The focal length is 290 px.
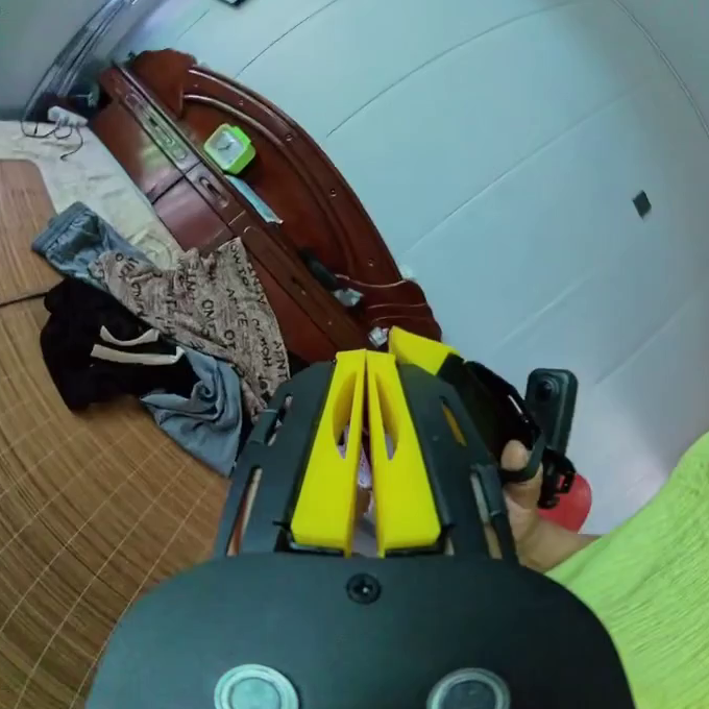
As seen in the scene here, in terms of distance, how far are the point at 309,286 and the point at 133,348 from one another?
635 mm

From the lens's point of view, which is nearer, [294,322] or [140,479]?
[140,479]

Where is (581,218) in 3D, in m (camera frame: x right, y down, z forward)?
(0.963, -0.590, 0.947)

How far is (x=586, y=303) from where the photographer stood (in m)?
1.081

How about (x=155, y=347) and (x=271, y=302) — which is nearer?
(x=155, y=347)

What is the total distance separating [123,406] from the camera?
0.540m

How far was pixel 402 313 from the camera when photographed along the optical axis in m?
1.177

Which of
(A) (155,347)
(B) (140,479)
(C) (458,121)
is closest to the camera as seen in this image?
(B) (140,479)

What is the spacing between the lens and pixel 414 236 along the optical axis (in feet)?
3.672

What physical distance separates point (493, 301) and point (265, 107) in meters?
1.303

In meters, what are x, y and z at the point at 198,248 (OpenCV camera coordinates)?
(-0.587, -0.397, 0.979)

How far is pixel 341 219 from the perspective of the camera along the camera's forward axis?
1104mm

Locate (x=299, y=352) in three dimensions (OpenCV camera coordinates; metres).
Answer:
(-0.204, -0.006, 1.080)

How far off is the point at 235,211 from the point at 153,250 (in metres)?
0.331

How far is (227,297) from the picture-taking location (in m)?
0.967

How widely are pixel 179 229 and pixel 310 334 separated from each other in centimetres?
65.9

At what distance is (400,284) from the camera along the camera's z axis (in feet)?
3.789

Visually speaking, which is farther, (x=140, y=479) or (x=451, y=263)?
(x=451, y=263)

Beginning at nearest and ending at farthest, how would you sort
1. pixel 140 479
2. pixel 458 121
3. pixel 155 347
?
1. pixel 140 479
2. pixel 155 347
3. pixel 458 121

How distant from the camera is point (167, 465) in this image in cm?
54.3

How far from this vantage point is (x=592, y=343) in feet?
3.750

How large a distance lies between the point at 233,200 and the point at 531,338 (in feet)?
4.528

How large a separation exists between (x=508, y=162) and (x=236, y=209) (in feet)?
3.584
